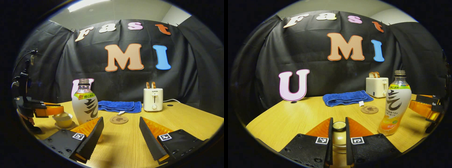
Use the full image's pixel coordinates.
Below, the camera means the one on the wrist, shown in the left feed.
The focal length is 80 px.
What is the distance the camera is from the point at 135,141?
164mm

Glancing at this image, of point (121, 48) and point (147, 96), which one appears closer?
point (147, 96)

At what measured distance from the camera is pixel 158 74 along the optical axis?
0.619m

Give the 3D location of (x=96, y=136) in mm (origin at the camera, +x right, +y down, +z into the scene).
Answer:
(-29, 92, 88)

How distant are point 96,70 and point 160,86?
68.8 cm

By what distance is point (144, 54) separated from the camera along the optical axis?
0.653 m

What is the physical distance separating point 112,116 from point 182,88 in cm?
75.2

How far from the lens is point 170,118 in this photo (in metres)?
0.250

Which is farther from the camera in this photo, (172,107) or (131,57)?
(131,57)

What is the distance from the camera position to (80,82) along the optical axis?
0.565 feet

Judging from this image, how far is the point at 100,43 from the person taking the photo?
30.81 inches

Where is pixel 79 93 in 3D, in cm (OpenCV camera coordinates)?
(-7.5, 2.4, 15.9)

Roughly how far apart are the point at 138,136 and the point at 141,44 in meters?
0.864

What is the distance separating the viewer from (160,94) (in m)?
0.376

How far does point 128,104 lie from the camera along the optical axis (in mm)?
602

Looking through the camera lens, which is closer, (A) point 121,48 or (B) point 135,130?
(B) point 135,130

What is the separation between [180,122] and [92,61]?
0.952 m
